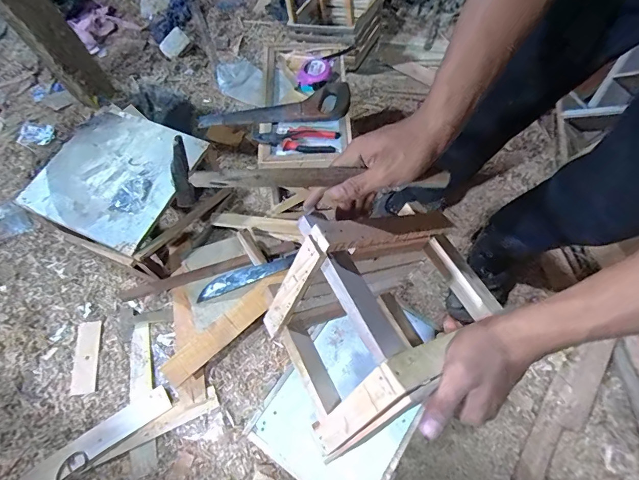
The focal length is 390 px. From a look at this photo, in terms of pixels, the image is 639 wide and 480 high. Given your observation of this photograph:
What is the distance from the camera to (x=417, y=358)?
330mm

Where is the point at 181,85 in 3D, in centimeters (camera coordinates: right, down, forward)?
(-44.3, -49.8, 125.4)

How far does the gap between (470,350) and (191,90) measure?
121.3cm

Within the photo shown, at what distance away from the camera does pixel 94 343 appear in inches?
35.74

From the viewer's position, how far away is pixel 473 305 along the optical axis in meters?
0.44

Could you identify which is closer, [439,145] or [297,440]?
[439,145]

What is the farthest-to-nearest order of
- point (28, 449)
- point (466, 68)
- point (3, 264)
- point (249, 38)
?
1. point (249, 38)
2. point (3, 264)
3. point (28, 449)
4. point (466, 68)

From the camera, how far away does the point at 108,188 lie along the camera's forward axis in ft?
2.81

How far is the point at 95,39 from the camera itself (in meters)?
1.36

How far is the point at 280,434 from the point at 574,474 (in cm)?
61.3

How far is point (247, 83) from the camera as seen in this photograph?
1.25 metres

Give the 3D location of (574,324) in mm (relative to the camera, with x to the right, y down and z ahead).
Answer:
(193, 63, 294)

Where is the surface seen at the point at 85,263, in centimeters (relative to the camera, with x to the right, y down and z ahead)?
(-60.4, 6.1, 100.9)

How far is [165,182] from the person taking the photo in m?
0.86

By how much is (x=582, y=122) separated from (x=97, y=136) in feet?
4.08

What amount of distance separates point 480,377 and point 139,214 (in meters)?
0.74

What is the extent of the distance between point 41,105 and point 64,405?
90.2 cm

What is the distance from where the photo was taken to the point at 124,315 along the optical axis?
924mm

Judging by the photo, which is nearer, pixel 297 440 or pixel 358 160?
pixel 358 160

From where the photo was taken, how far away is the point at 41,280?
98.9 cm

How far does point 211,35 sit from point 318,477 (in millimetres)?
1404

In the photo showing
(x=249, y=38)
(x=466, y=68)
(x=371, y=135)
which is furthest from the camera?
(x=249, y=38)

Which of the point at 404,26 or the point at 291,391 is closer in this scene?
the point at 291,391
